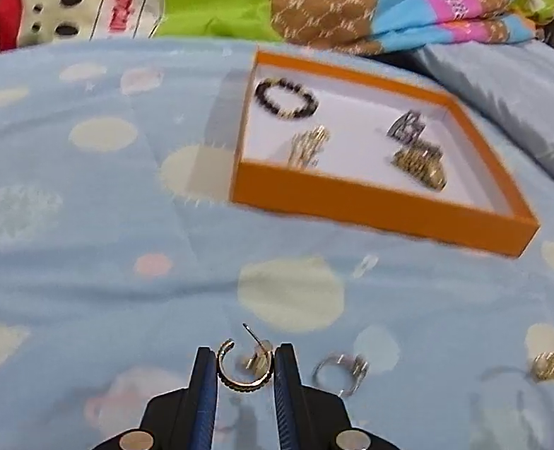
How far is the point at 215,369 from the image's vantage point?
108mm

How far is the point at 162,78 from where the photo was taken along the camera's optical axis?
362 mm

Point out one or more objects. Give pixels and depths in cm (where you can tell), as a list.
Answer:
- small gold hoop earring [239, 373]
- black bead bracelet [286, 97]
- silver ring [341, 369]
- orange tray [372, 212]: 25.4 cm
- gold watch [419, 162]: 32.2 cm

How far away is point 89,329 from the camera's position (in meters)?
0.172

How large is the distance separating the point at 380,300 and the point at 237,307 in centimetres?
7.6

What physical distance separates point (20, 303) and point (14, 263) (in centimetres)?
2.6

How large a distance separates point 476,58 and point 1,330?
641mm

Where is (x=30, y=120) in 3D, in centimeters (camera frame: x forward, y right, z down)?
(27.9, -18.1, -8.0)

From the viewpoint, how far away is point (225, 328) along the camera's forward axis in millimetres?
190

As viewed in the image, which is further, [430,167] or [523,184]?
[523,184]

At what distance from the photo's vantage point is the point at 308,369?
182 mm

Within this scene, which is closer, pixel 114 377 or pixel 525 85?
pixel 114 377

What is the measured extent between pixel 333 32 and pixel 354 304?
418 millimetres

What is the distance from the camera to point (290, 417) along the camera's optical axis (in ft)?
0.285

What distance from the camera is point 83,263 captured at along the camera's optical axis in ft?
0.647

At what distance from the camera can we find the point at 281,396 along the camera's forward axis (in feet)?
0.317

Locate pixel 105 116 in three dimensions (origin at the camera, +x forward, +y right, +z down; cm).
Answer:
(30.0, -12.7, -8.2)

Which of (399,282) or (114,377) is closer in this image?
(114,377)
